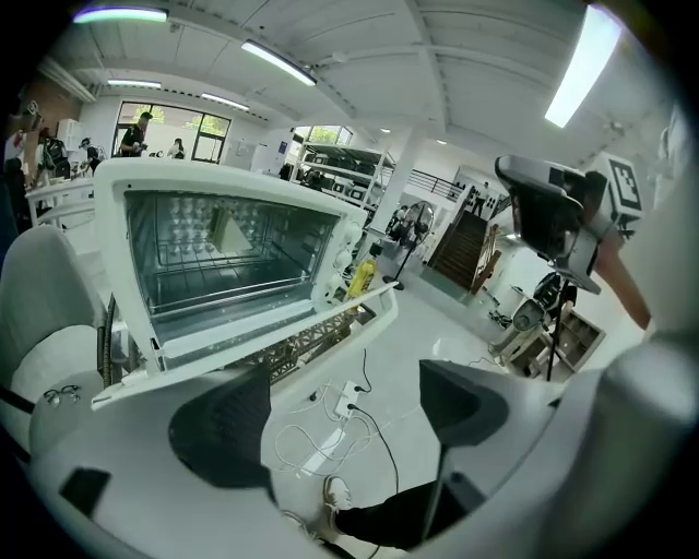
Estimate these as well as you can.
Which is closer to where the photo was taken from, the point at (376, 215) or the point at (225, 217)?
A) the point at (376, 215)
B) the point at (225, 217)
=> B
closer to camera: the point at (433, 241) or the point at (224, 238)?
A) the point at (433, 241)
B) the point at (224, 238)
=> B
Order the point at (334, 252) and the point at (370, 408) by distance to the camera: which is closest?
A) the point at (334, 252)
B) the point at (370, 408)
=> A
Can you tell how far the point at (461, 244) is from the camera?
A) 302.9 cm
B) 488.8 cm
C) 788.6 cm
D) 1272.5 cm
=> B
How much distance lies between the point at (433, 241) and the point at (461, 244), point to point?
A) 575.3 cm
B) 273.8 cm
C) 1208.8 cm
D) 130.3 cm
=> D
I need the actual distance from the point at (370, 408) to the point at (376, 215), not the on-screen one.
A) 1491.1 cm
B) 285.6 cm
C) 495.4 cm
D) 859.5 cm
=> B
